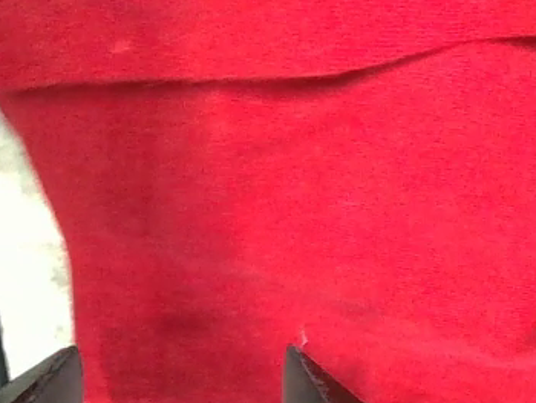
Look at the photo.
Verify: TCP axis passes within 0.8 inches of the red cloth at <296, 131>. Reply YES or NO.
NO
